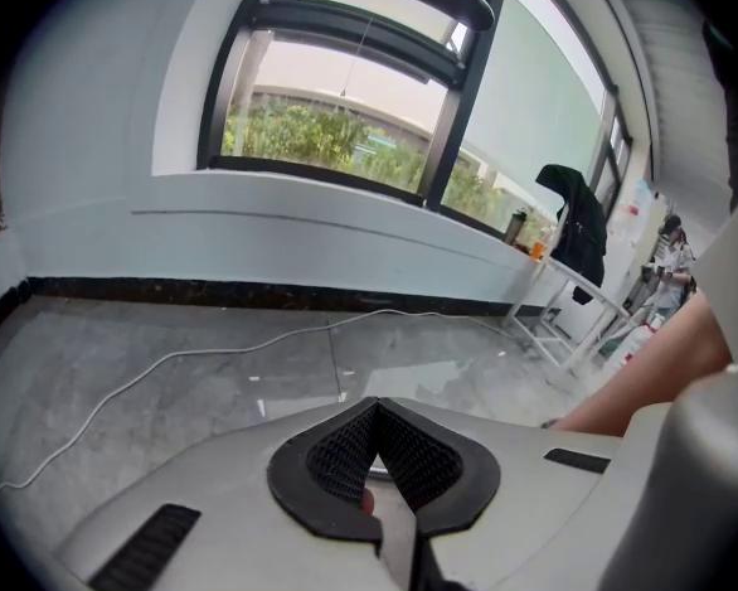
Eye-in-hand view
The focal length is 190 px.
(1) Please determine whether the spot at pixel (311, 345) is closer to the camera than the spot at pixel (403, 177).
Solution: yes
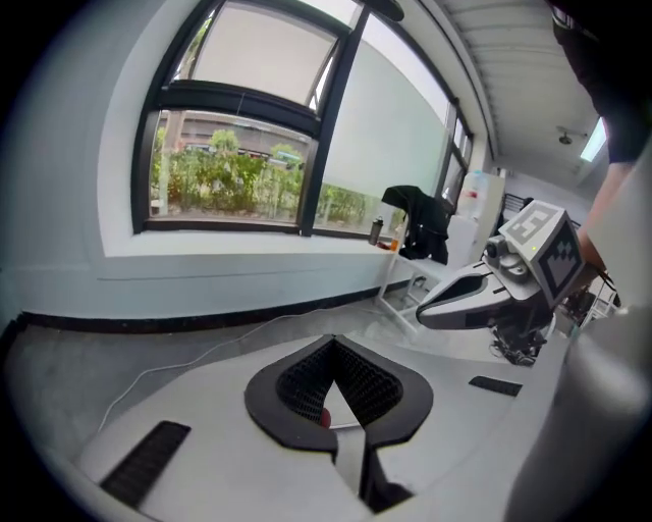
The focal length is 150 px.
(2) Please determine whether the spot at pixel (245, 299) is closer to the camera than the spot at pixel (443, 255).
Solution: yes
